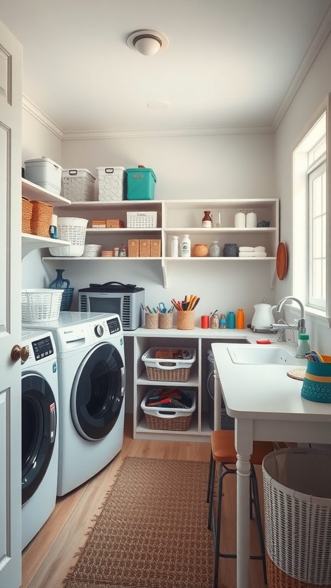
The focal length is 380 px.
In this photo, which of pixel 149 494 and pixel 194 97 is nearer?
pixel 149 494

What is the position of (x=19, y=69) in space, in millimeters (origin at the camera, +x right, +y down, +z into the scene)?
(-584, -902, 1519)

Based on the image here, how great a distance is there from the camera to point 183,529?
1898 mm

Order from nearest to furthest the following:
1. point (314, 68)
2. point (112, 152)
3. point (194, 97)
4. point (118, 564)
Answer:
point (118, 564) < point (314, 68) < point (194, 97) < point (112, 152)

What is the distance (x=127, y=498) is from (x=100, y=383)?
698 millimetres

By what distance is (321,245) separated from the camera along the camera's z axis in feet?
7.73

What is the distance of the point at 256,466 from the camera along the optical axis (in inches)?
102

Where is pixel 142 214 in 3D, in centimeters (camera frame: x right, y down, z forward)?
(-19, -65, 308)

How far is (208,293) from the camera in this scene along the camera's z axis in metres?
3.36

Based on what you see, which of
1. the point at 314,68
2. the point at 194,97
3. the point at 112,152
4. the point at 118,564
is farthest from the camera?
the point at 112,152

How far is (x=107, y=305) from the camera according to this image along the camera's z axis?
3.05m

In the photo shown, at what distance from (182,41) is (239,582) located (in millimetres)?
2506

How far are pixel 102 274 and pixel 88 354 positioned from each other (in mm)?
1295

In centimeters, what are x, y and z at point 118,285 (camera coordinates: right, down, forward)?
(-42, -8, 333)

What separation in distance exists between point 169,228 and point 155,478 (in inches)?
74.1

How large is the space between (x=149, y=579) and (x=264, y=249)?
2334 millimetres

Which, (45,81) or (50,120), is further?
(50,120)

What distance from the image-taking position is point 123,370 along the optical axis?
105 inches

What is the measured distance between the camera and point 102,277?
3.45 m

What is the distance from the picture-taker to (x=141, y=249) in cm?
310

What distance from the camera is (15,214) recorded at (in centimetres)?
148

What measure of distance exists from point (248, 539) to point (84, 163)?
123 inches
